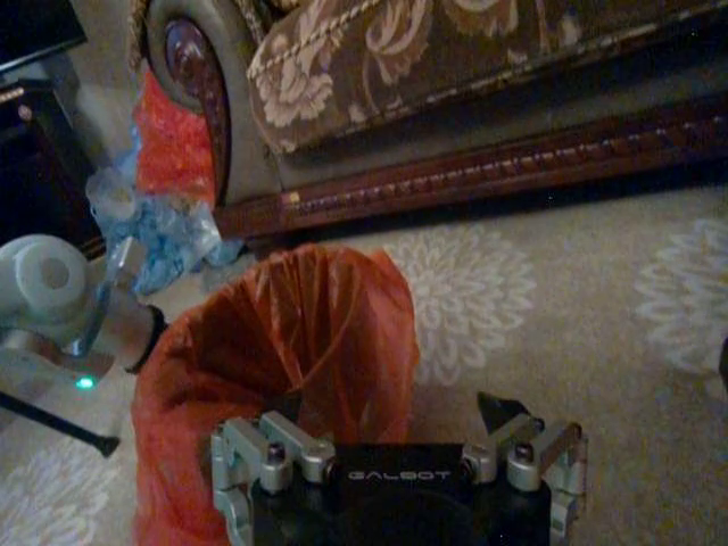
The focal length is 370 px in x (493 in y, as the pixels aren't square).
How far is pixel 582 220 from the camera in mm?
795

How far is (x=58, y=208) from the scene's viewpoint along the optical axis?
1.788m

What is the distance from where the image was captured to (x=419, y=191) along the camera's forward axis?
34.47 inches

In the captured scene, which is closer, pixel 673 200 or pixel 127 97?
pixel 673 200

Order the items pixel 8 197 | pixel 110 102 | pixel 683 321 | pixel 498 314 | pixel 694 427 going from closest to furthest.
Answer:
1. pixel 694 427
2. pixel 683 321
3. pixel 498 314
4. pixel 8 197
5. pixel 110 102

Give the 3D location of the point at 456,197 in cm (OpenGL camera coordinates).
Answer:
(20.4, 14.1, -85.1)

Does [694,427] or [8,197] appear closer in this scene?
[694,427]

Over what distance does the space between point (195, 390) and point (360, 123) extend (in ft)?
1.791

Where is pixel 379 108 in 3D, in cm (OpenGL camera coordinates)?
(2.3, 25.8, -74.8)

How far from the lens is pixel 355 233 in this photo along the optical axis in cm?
109.1

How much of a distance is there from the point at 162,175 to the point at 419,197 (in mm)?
847

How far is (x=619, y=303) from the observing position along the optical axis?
61.0 centimetres

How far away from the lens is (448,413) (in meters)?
0.568

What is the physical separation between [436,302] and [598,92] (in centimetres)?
42.2

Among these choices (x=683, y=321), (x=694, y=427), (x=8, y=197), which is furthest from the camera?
(x=8, y=197)

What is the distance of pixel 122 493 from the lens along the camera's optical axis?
644 mm

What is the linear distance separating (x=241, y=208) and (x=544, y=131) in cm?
80.5

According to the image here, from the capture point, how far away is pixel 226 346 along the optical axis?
43.0 centimetres

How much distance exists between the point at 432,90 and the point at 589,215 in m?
0.409

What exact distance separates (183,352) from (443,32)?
57.5 centimetres

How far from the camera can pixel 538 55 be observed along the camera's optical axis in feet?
2.007

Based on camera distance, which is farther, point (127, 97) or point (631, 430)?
point (127, 97)

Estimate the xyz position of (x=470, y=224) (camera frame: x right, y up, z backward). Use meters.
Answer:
(0.258, 0.102, -0.931)
